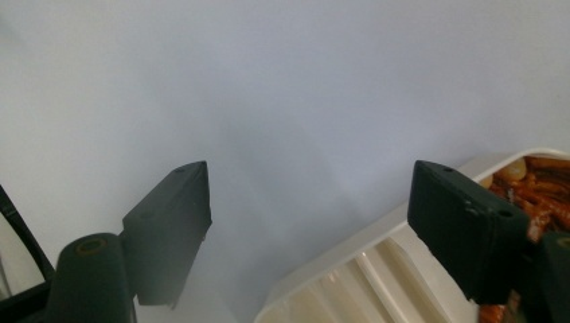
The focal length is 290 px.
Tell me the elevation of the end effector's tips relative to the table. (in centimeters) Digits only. 11.9
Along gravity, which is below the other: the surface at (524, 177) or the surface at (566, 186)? surface at (524, 177)
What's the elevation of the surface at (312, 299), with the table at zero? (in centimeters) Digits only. 4.6
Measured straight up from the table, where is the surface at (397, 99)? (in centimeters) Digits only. 0.0
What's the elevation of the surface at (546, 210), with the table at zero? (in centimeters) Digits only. 4.8
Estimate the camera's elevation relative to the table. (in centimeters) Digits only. 23.0
